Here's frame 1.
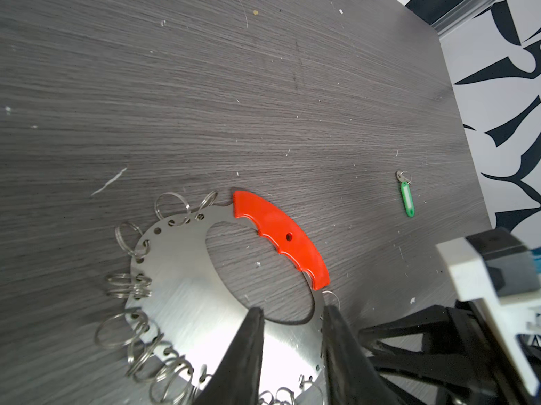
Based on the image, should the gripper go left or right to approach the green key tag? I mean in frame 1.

Right.

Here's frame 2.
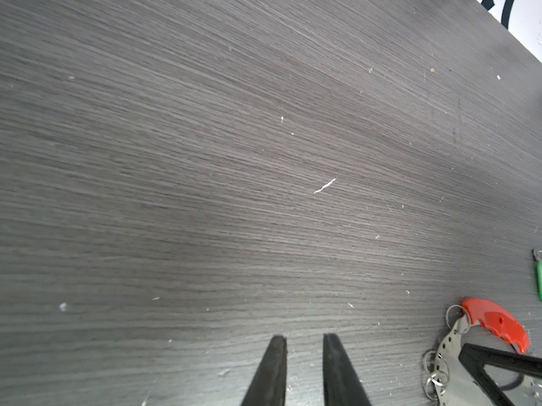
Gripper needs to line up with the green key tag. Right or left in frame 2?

Right.

